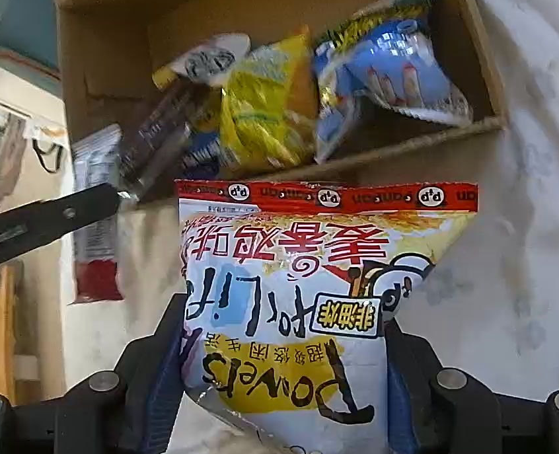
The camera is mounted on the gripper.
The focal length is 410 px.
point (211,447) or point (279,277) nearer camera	point (279,277)
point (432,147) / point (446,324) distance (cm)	10.5
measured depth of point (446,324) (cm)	20.5
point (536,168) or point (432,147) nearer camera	point (536,168)
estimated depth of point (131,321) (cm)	34.3
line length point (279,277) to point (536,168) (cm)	16.7
